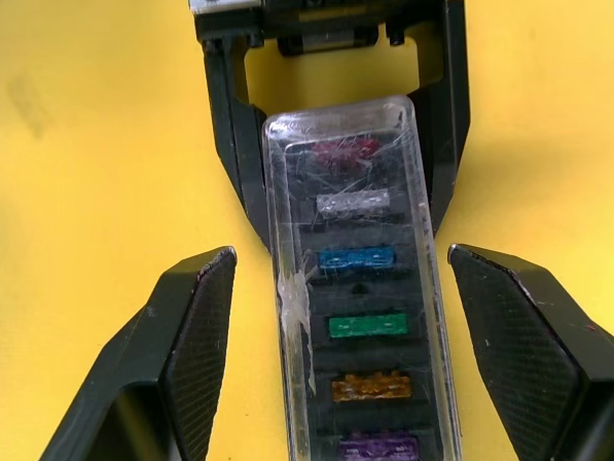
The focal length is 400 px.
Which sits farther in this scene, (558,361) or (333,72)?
(333,72)

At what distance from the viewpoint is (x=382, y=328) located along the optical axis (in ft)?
0.35

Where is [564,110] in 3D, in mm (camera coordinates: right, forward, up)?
(94, 142, 44)

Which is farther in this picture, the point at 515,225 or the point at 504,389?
the point at 515,225

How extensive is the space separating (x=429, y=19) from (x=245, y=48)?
59 millimetres

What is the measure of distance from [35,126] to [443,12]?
0.512ft

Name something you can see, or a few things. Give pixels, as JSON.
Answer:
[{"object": "clear cover", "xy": [421, 289]}]

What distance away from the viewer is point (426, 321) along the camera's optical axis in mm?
106

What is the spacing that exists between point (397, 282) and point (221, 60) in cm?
8.5

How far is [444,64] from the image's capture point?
12.1 centimetres

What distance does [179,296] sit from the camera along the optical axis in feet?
0.24

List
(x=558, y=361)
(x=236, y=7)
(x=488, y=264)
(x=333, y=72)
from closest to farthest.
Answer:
1. (x=558, y=361)
2. (x=488, y=264)
3. (x=236, y=7)
4. (x=333, y=72)

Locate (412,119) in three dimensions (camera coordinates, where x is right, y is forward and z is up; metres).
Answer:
(0.030, 0.110, 0.031)

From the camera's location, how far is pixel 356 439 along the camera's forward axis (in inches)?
4.08

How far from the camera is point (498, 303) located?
0.08 m

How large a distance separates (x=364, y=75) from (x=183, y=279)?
111mm

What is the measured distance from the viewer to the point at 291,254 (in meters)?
0.11

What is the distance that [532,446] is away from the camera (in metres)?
0.07
